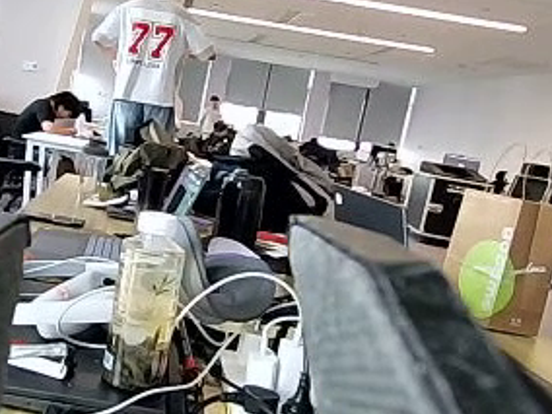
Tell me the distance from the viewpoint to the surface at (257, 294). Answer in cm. 73.1 centimetres from the camera.
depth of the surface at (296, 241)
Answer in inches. 3.8 inches from the camera.
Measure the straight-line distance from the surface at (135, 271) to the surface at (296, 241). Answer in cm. About 50.9 centimetres apart.
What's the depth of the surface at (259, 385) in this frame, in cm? The depth is 64.5 centimetres.
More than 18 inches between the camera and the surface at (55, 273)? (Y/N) Y
